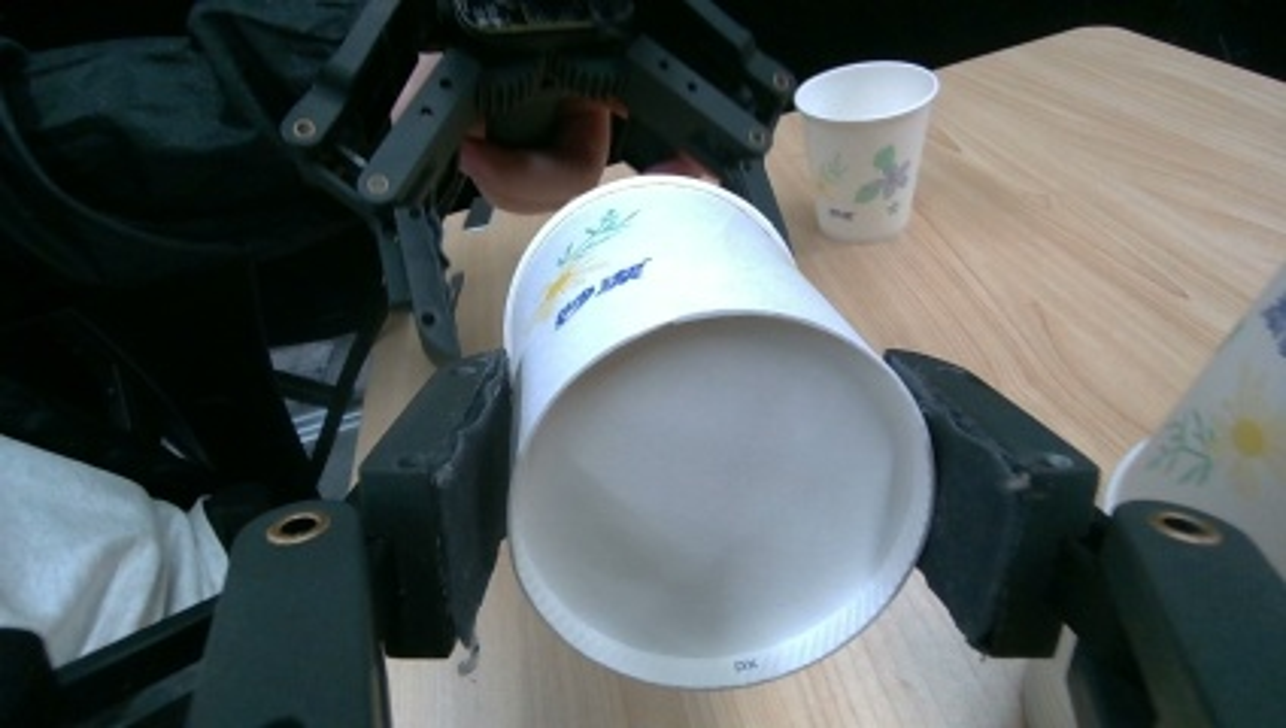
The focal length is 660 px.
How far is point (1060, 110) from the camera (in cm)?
44.7
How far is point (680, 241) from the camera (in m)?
0.090
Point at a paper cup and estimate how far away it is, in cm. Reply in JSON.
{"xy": [720, 486], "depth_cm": 8.1}
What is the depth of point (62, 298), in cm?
37.3
